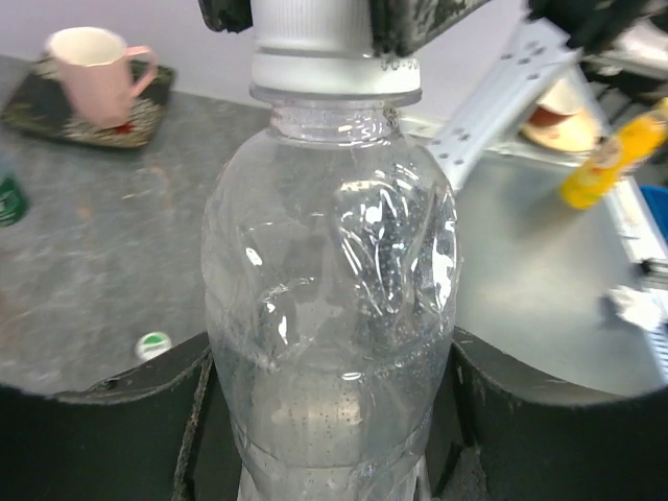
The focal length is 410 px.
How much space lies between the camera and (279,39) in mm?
64

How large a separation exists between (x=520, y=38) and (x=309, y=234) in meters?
0.435

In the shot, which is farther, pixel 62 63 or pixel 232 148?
pixel 232 148

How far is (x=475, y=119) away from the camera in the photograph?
0.431 meters

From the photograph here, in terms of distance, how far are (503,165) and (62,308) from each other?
2.406 feet

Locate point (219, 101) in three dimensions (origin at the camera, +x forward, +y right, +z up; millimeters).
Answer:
(688, -204, 254)

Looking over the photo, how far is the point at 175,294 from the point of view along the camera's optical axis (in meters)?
0.494

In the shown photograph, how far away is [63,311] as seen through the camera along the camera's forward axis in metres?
0.453

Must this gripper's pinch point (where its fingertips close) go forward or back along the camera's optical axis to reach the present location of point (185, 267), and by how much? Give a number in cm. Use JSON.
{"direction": "forward", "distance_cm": 36.6}

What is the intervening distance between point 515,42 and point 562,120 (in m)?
0.479

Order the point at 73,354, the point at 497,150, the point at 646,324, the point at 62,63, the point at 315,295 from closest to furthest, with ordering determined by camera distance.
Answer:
the point at 315,295 < the point at 73,354 < the point at 62,63 < the point at 646,324 < the point at 497,150

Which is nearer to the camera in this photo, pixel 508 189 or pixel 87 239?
pixel 87 239

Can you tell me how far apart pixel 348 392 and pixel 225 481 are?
0.172 ft

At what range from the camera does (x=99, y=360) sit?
43.6 centimetres

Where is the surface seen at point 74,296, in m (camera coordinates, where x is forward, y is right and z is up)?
(0.464, -0.304, -0.052)

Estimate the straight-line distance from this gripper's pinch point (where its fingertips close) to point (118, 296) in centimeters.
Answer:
41.8

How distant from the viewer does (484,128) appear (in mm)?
429

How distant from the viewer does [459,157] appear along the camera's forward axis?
0.444 metres

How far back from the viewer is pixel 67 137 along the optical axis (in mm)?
555

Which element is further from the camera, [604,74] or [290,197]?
[604,74]

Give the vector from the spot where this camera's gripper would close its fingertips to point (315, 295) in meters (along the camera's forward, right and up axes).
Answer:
(-0.082, -0.002, 0.011)

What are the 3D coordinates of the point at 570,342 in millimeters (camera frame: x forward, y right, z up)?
(590, 335, -133)

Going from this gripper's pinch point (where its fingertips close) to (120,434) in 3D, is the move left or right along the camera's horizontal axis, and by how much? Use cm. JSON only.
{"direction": "left", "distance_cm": 2.7}

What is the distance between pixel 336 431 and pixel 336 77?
0.197 ft

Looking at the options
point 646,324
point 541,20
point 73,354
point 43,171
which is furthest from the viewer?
point 646,324

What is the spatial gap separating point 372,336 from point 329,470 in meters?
0.029

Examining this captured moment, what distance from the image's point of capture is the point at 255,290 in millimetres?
70
